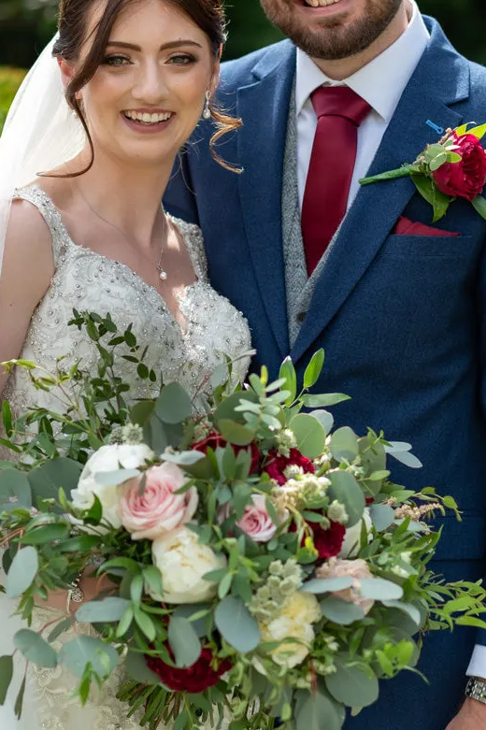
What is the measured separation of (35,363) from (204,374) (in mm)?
453

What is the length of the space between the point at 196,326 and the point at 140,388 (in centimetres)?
26

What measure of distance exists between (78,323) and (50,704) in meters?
0.75

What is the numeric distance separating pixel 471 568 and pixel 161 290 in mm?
906

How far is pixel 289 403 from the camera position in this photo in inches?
100

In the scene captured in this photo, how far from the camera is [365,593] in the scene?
2.15 m

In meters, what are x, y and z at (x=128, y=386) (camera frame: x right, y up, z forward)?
(-0.20, -0.04, 2.33)

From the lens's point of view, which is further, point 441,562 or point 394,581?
point 441,562

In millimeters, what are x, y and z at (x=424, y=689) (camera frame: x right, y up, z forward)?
(384, -685, 2878)

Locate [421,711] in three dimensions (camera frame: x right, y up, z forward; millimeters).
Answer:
(377, -731, 2873)

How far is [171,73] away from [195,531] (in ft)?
3.67

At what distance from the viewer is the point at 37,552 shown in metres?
2.15

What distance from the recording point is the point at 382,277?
283 cm

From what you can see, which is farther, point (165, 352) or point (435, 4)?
point (435, 4)

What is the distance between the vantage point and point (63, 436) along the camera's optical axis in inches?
92.0

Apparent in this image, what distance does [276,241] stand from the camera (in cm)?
299

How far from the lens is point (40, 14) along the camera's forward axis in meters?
6.78

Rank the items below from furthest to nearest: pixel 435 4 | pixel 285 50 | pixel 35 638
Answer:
pixel 435 4 → pixel 285 50 → pixel 35 638

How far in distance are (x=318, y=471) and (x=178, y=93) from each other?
3.12ft

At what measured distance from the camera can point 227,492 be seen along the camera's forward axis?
2140 millimetres

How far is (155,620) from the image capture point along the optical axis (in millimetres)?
2154

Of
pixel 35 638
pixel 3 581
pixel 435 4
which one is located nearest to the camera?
pixel 35 638

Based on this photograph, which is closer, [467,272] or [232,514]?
[232,514]
